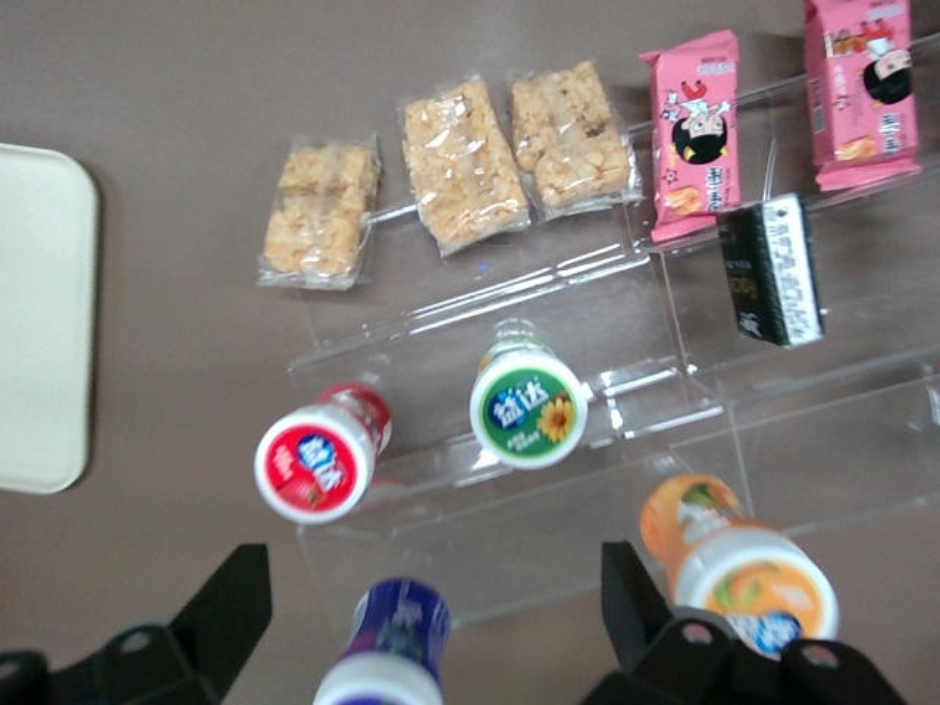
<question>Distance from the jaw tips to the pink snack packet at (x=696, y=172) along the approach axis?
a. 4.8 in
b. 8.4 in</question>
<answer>b. 8.4 in</answer>
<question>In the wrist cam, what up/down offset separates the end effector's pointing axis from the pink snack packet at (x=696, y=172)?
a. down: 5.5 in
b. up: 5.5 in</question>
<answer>b. up: 5.5 in</answer>
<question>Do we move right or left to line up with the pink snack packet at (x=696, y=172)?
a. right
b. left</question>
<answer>a. right</answer>
